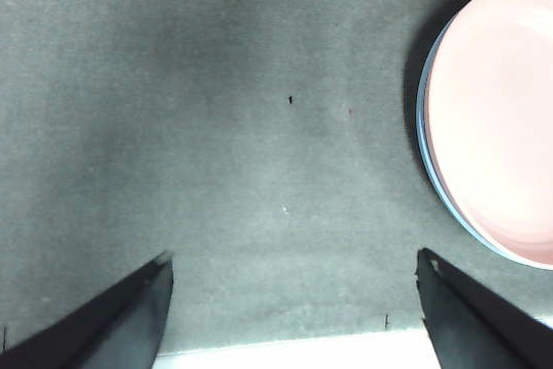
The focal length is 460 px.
Taken left-right from the claw, the pink plate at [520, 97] is located 16.7 cm right.
The forward distance from the fingertips along the gripper's axis to the pink plate is 23.6 cm.
